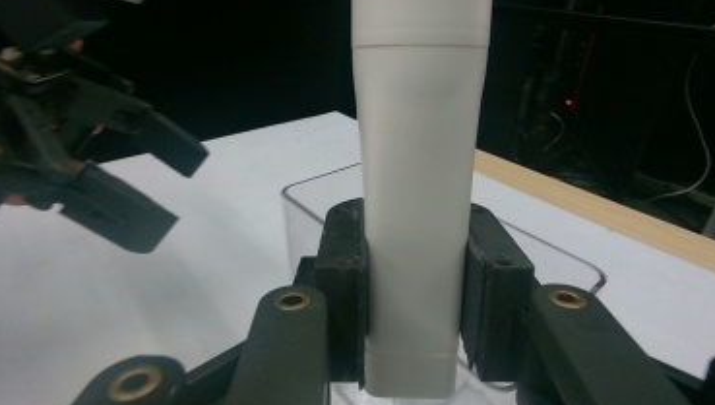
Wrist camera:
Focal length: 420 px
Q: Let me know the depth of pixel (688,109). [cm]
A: roughly 140.0 cm
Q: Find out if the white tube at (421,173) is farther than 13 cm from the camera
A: no
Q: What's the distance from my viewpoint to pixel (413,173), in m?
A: roughly 0.080 m
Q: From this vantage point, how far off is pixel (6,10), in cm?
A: roughly 17.7 cm
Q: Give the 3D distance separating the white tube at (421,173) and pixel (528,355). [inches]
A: roughly 1.5 in
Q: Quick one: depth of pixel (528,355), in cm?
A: roughly 7.1 cm
